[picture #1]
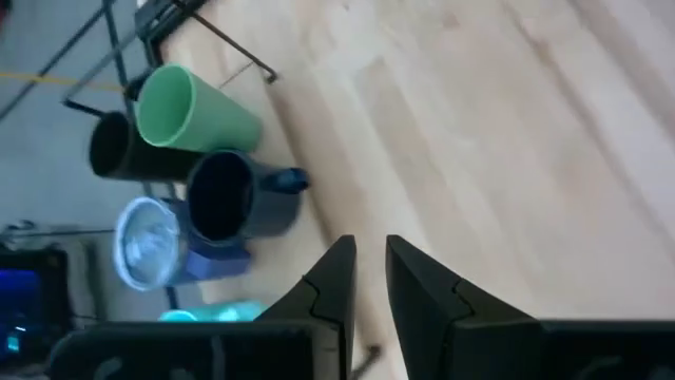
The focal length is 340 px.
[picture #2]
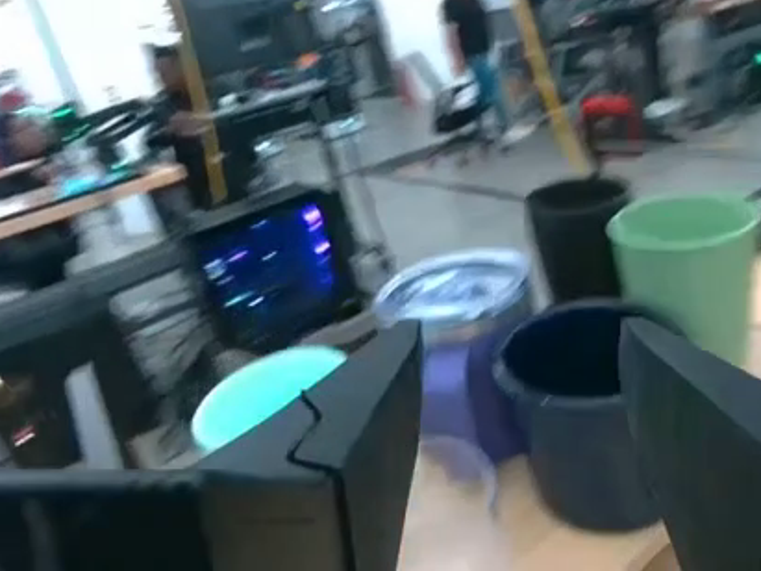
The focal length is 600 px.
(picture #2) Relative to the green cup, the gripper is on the left.
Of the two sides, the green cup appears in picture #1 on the left.
